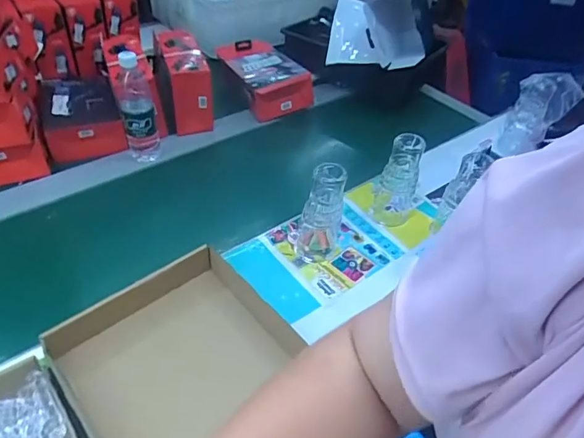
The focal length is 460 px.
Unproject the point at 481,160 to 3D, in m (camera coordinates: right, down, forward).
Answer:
(0.330, -0.102, 0.797)

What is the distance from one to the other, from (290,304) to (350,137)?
595 mm

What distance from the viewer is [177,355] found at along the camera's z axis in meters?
0.73

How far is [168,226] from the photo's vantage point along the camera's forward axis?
1130 millimetres

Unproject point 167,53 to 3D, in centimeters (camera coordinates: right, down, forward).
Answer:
(-27.3, -36.4, 100.7)

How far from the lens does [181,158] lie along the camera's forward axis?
1011 mm

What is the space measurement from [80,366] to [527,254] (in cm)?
60.3

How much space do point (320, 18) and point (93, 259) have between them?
852mm

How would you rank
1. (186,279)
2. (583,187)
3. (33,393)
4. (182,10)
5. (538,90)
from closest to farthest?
1. (583,187)
2. (33,393)
3. (186,279)
4. (538,90)
5. (182,10)

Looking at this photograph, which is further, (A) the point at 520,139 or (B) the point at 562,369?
(A) the point at 520,139

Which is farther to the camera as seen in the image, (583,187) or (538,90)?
(538,90)

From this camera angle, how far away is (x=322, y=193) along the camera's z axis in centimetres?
73.5

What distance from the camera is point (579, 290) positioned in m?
0.21

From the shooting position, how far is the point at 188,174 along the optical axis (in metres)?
1.05

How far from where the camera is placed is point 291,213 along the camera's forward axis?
50.64 inches

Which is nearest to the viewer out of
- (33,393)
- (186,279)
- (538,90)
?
(33,393)

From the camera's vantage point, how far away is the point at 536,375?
0.24 m

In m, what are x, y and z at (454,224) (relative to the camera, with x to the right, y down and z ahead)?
(0.103, 0.004, 0.290)

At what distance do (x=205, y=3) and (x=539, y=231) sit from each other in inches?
50.67

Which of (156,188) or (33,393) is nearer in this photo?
(33,393)

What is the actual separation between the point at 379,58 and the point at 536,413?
43.12 inches

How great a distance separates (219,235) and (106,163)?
370mm

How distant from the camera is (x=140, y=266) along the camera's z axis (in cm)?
115.1
